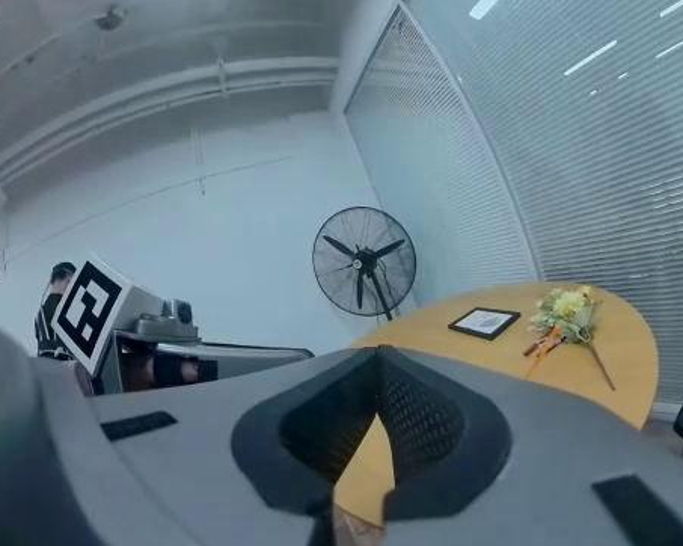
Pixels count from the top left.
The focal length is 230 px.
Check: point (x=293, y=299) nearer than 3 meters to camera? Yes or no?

Yes

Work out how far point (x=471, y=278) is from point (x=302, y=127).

1.96 meters

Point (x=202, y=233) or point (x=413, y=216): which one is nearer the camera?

Point (x=413, y=216)

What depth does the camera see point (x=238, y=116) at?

1.79 meters

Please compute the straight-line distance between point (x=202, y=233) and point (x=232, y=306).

0.63 meters

